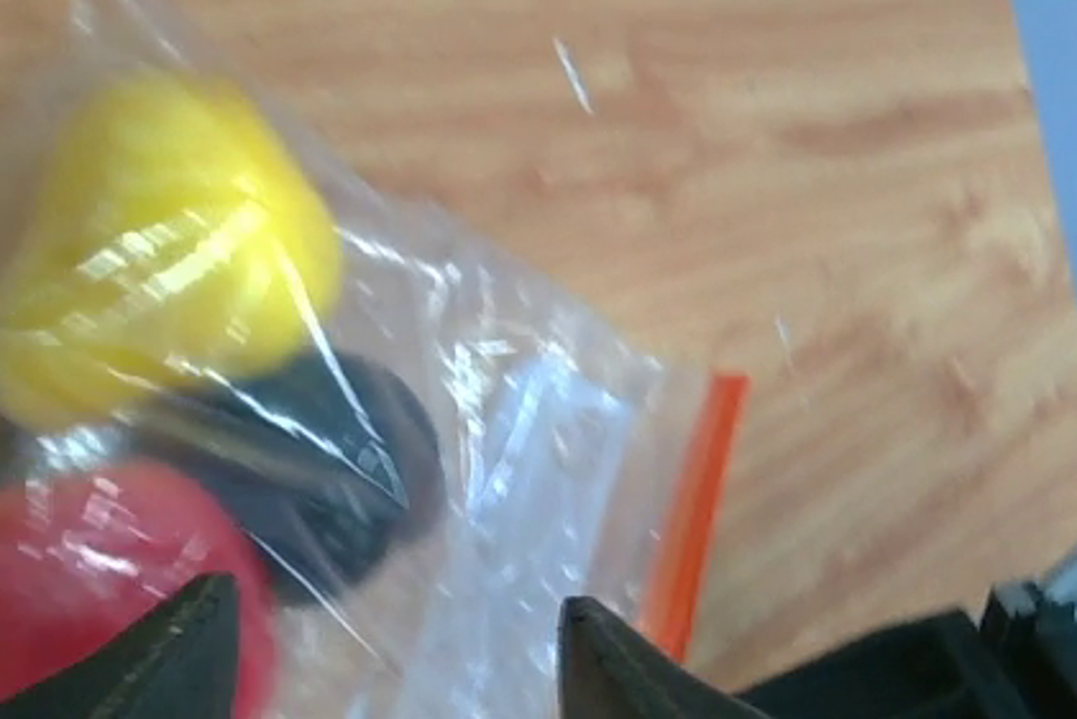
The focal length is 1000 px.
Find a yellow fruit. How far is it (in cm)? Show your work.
Pixel: (182, 254)
Endpoints: (4, 282), (315, 191)
Apparent span = sqrt((315 - 4)^2 + (282 - 191)^2) = 324 px
Real span: about 6.8 cm
Distance from the camera = focal length * real span / apparent span = 1000 * 6.8 / 324 = 21.0 cm
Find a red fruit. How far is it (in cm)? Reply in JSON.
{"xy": [34, 574], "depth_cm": 17.8}
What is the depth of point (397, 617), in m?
0.30
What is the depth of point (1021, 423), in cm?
54.2
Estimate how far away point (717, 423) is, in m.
0.34
